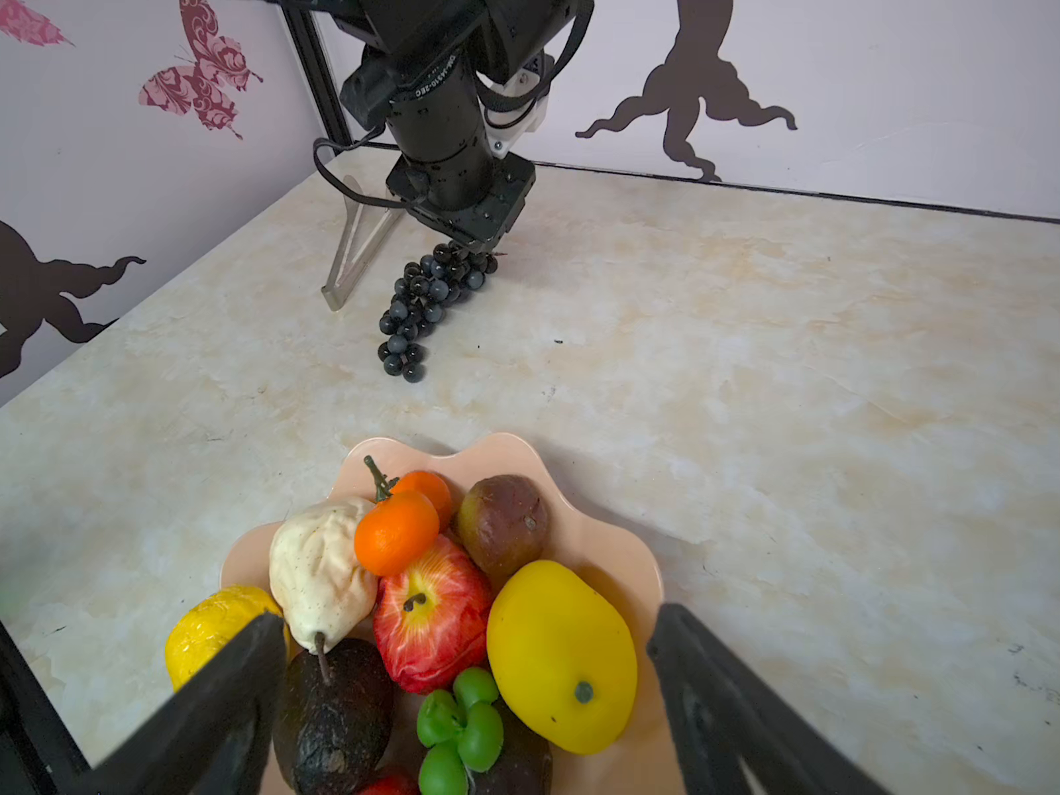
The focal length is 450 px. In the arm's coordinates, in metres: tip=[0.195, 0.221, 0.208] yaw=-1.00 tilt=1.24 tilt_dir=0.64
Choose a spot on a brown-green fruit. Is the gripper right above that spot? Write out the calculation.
Brown-green fruit: pixel (501, 525)
Where the gripper would land: (525, 735)
Offset right in the picture: about -0.003 m
Offset up in the picture: about 0.079 m
Picture right, in the arm's axes = (cos(yaw), sin(yaw)) = (cos(-1.00), sin(-1.00)) = (0.540, -0.841)
Picture up, in the arm's axes = (-sin(yaw), cos(yaw)) = (0.841, 0.540)
Move = offset right * picture right + offset up * picture up = -0.003 * (0.540, -0.841) + 0.079 * (0.841, 0.540) = (0.065, 0.045) m
Goal = tip + move = (0.195, 0.221) + (0.065, 0.045) = (0.260, 0.266) m
Length of the move = sqrt(0.065^2 + 0.045^2) = 0.079 m
Lined up (within 0.02 m)? 0.079 >= 0.02, so no
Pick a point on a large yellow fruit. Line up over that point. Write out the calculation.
Large yellow fruit: pixel (558, 638)
Where the gripper would land: (525, 735)
Offset right in the picture: about 0.020 m
Offset up in the picture: about 0.023 m
Picture right, in the arm's axes = (cos(yaw), sin(yaw)) = (cos(-1.00), sin(-1.00)) = (0.540, -0.841)
Picture up, in the arm's axes = (-sin(yaw), cos(yaw)) = (0.841, 0.540)
Move = offset right * picture right + offset up * picture up = 0.020 * (0.540, -0.841) + 0.023 * (0.841, 0.540) = (0.030, -0.004) m
Goal = tip + move = (0.195, 0.221) + (0.030, -0.004) = (0.225, 0.217) m
Length of the move = sqrt(0.030^2 + (-0.004)^2) = 0.030 m
Lined up before moving (within 0.02 m)? 0.030 >= 0.02, so no
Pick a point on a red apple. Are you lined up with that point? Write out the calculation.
Red apple: pixel (434, 600)
Where the gripper would land: (525, 735)
Offset right in the picture: about -0.039 m
Offset up in the picture: about 0.050 m
Picture right, in the arm's axes = (cos(yaw), sin(yaw)) = (cos(-1.00), sin(-1.00)) = (0.540, -0.841)
Picture up, in the arm's axes = (-sin(yaw), cos(yaw)) = (0.841, 0.540)
Move = offset right * picture right + offset up * picture up = -0.039 * (0.540, -0.841) + 0.050 * (0.841, 0.540) = (0.021, 0.060) m
Goal = tip + move = (0.195, 0.221) + (0.021, 0.060) = (0.216, 0.281) m
Length of the move = sqrt(0.021^2 + 0.060^2) = 0.064 m
Lined up (within 0.02 m)? 0.064 >= 0.02, so no
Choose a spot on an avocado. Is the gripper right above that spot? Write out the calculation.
Avocado: pixel (333, 721)
Where the gripper would land: (525, 735)
Offset right in the picture: about -0.078 m
Offset up in the picture: about 0.004 m
Picture right, in the arm's axes = (cos(yaw), sin(yaw)) = (cos(-1.00), sin(-1.00)) = (0.540, -0.841)
Picture up, in the arm's axes = (-sin(yaw), cos(yaw)) = (0.841, 0.540)
Move = offset right * picture right + offset up * picture up = -0.078 * (0.540, -0.841) + 0.004 * (0.841, 0.540) = (-0.039, 0.068) m
Goal = tip + move = (0.195, 0.221) + (-0.039, 0.068) = (0.156, 0.289) m
Length of the move = sqrt((-0.039)^2 + 0.068^2) = 0.078 m
Lined up (within 0.02 m)? 0.078 >= 0.02, so no
